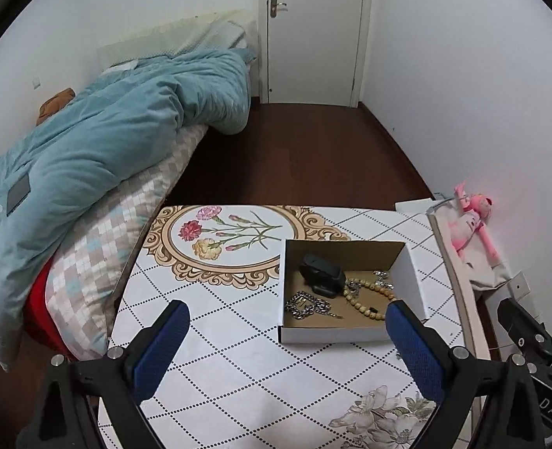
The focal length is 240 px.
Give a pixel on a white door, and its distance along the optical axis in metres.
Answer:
(315, 33), 1.520 metres

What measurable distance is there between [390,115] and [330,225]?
4.835 feet

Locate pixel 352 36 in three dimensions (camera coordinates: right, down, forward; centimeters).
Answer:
(62.7, -161.2, 150.7)

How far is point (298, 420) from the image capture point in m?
0.212

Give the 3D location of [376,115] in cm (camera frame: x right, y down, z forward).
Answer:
(80.9, -89.4, 170.0)

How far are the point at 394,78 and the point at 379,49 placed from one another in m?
0.390

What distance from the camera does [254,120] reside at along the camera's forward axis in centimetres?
177.4

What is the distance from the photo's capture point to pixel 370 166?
1.335 metres

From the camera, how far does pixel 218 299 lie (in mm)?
327

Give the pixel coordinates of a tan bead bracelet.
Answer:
(366,300)

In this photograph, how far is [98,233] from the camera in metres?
0.368

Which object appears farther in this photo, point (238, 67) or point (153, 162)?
point (238, 67)

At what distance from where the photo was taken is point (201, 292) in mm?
333

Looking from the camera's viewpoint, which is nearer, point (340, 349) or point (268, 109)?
point (340, 349)

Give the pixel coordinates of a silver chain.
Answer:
(308, 305)

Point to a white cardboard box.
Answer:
(331,334)

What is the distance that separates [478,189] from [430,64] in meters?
0.721

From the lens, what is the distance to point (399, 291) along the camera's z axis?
309 mm

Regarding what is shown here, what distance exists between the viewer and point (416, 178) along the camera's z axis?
119.6 cm

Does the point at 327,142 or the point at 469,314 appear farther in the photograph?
the point at 327,142

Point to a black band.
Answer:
[321,275]

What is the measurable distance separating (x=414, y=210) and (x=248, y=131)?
1272 mm

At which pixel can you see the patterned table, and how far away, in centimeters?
(222, 342), 28.4 centimeters
